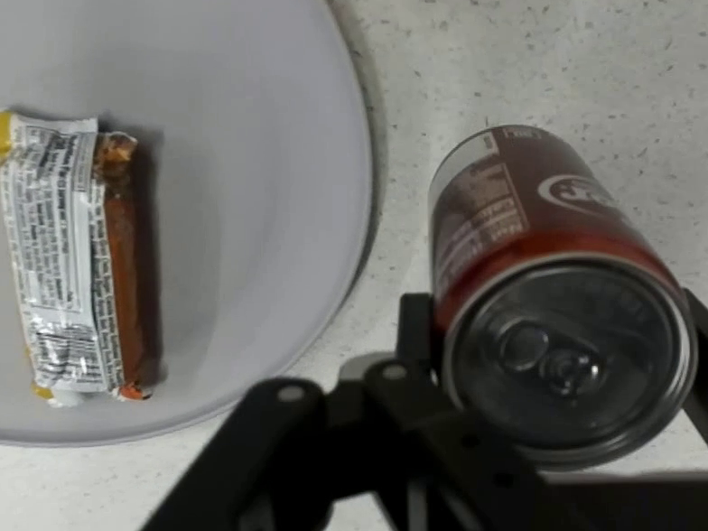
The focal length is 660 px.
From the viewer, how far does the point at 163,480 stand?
0.35 m

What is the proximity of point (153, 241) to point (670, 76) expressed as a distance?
21.0cm

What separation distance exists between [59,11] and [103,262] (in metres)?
0.08

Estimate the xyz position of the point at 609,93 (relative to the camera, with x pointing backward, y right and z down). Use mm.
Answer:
(-240, 96, -65)

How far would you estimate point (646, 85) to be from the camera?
238mm

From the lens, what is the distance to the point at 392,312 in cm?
29.4

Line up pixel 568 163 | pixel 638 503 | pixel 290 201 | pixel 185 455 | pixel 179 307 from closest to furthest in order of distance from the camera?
pixel 638 503 → pixel 568 163 → pixel 290 201 → pixel 179 307 → pixel 185 455

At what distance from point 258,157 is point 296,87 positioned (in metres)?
0.03

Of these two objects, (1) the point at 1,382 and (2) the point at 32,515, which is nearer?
(1) the point at 1,382

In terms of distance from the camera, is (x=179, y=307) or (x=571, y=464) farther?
(x=179, y=307)

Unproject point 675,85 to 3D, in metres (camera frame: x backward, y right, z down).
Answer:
(-0.238, 0.122, -0.068)

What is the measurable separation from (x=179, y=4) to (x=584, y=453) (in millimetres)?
185

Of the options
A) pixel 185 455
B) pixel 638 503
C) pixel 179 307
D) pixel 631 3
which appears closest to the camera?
pixel 638 503

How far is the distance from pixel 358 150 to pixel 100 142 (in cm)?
8.8

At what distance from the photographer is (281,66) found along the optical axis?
0.754 ft

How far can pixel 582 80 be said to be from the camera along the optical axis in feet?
0.78

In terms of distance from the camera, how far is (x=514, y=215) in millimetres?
151

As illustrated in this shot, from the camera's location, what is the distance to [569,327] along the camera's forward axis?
0.461 ft

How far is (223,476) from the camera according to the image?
97mm

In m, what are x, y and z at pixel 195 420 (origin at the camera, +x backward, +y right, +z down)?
(-0.304, -0.070, 0.069)

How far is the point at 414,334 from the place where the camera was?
14.4cm

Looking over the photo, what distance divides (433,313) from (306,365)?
170mm
